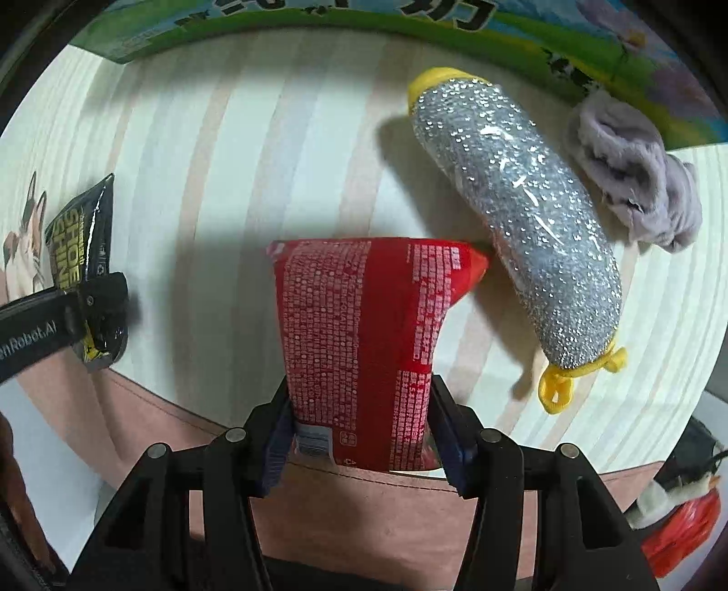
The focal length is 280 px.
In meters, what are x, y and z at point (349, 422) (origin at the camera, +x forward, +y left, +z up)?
(0.092, 0.005, -0.038)

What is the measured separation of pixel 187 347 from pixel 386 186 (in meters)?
0.130

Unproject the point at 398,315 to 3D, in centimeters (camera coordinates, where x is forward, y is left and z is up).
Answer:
(8.2, -1.0, -0.1)

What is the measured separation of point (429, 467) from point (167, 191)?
175 mm

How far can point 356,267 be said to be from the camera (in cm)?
8.4

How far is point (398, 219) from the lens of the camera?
0.111 m

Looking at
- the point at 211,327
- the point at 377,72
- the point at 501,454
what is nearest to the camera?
the point at 501,454

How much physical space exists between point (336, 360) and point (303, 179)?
0.075m

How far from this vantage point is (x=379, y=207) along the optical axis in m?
0.109

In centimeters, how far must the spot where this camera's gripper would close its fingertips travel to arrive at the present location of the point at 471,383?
5.3

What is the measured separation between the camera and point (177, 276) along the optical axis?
0.123 m

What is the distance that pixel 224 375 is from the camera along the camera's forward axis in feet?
0.450

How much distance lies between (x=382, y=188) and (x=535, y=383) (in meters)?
0.126

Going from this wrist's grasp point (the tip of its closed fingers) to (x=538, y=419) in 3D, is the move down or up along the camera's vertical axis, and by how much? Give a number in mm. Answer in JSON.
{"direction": "down", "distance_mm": 28}

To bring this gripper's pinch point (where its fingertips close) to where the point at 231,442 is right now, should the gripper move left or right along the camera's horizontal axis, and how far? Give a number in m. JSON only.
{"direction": "left", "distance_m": 0.040}

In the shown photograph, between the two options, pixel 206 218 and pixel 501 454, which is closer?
pixel 501 454

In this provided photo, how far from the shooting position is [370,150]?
0.103 metres

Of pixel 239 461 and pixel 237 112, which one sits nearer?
pixel 239 461

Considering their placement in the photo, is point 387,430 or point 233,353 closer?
point 387,430

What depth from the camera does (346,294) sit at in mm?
84

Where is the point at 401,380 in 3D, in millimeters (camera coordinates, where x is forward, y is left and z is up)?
(86, -12, -21)

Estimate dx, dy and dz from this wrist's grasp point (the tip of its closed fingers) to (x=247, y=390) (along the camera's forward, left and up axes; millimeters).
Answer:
(10, 63, -6)

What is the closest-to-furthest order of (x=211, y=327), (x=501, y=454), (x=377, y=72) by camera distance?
(x=501, y=454) → (x=377, y=72) → (x=211, y=327)

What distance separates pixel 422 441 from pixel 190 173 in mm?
156

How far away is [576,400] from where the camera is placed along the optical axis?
0.133 m

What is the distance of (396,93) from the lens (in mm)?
94

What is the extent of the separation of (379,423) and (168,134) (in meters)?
0.169
